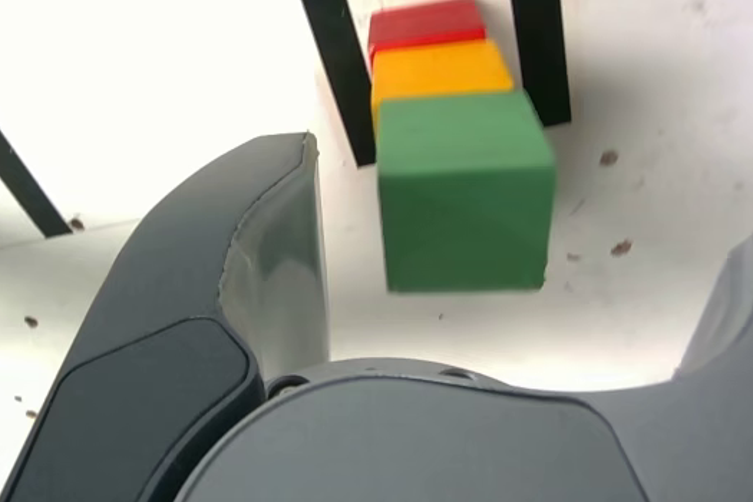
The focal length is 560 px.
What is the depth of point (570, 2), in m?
0.214
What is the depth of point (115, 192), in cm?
29.7
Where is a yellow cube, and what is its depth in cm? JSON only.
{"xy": [462, 66], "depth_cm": 17.3}
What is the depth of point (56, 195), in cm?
30.4
